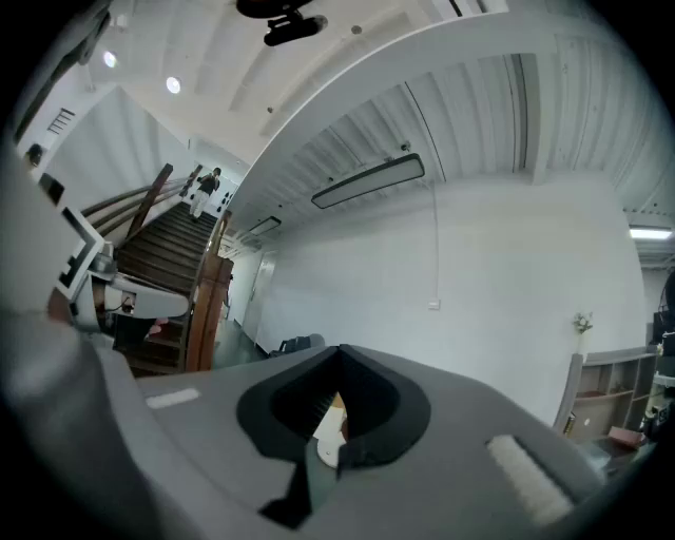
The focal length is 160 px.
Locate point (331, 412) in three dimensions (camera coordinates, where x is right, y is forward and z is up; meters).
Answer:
(-0.041, 0.588, -0.696)

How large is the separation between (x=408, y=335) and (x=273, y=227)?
2561mm

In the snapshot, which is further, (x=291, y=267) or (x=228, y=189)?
(x=228, y=189)

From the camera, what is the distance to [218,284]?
2.676ft

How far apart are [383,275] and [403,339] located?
0.61m

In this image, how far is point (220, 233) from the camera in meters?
2.18

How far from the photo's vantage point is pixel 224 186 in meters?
4.90

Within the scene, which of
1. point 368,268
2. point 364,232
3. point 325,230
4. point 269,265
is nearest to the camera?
point 368,268

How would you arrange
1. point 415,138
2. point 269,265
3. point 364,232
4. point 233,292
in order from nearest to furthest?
point 415,138, point 364,232, point 269,265, point 233,292

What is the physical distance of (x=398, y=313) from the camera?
1292mm

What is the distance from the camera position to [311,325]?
6.333 ft

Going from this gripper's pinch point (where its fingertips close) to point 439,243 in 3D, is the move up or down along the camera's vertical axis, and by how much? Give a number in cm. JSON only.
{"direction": "up", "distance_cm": 25.6}

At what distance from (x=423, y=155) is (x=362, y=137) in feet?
1.87

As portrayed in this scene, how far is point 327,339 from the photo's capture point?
1.70 m

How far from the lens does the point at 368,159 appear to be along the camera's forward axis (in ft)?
4.46

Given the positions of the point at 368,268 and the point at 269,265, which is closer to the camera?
the point at 368,268

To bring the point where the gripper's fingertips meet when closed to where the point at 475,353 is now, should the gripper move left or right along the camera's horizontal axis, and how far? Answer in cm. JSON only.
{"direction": "right", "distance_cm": 93.7}

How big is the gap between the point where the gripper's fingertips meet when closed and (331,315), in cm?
174.8

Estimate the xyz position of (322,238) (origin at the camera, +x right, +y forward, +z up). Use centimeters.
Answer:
(-27.9, 240.2, 42.5)

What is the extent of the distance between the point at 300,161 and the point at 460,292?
1.98m

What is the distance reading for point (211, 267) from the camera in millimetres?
789

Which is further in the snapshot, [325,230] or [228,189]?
[228,189]

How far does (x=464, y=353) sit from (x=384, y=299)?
0.80 meters

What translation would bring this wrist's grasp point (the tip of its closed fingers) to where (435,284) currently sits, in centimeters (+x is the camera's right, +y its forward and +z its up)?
(77.7, 105.9, -9.3)

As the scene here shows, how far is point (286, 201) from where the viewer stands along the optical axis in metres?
2.33

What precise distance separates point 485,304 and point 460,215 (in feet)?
2.56

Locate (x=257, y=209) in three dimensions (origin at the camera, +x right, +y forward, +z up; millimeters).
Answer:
(-1543, 2666, 1068)
